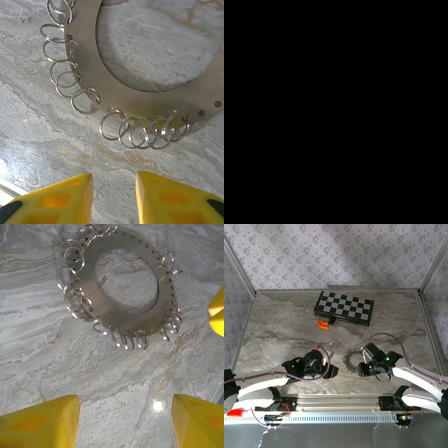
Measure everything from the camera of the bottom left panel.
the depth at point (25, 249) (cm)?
17.8 centimetres.
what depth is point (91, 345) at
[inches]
7.1 inches.
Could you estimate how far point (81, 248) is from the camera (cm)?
20.2 centimetres.
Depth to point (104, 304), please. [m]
0.196 metres.
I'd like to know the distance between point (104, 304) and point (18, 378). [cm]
10.5 centimetres.
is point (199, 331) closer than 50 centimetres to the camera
Yes.
